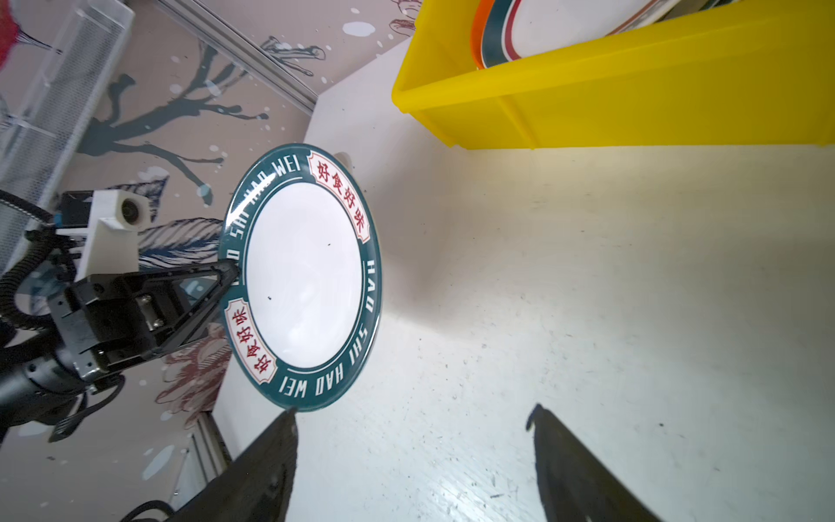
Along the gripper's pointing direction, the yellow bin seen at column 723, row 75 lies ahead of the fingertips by 0.091 metres.
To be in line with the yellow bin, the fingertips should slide 0.138 metres right.
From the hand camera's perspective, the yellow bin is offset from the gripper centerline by 0.098 metres up.
